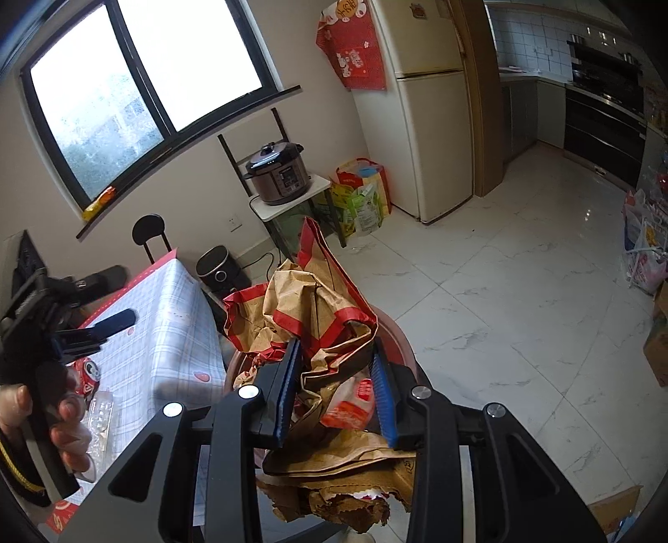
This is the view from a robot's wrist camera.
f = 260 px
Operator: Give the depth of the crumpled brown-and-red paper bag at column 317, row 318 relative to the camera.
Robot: 115 millimeters
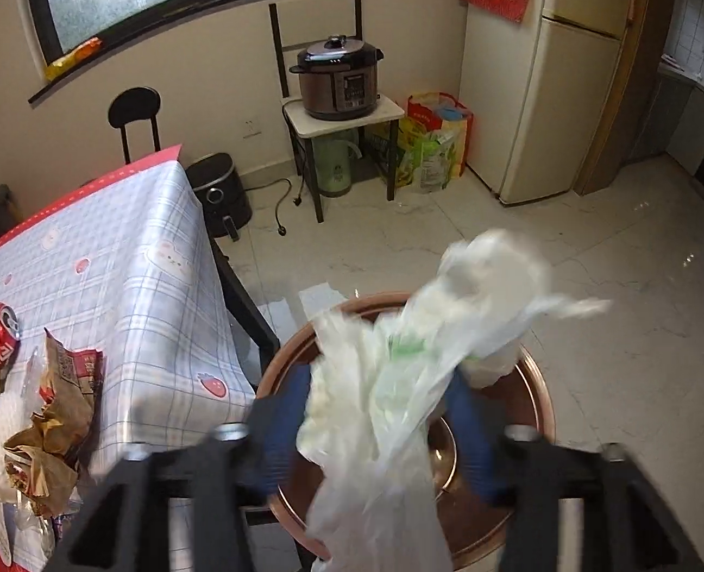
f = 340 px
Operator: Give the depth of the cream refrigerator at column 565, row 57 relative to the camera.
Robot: 768 millimeters
